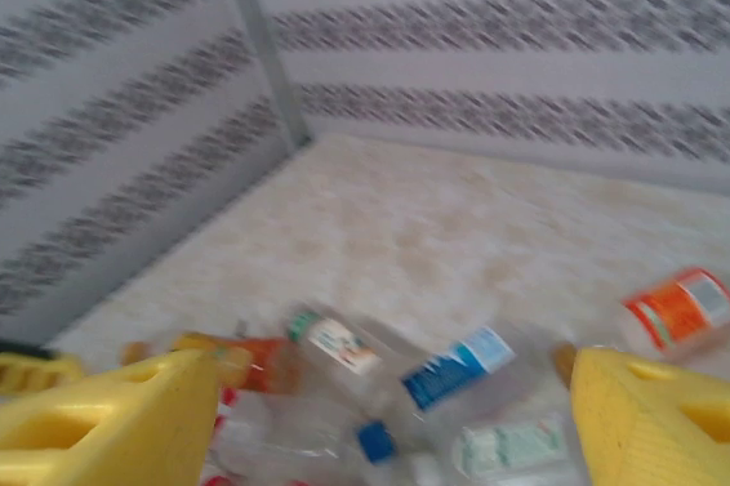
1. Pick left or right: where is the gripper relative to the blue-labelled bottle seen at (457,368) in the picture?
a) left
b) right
a) left
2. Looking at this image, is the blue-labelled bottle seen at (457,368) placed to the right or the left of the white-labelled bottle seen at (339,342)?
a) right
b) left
a) right
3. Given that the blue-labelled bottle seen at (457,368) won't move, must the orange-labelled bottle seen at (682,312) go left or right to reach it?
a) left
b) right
a) left
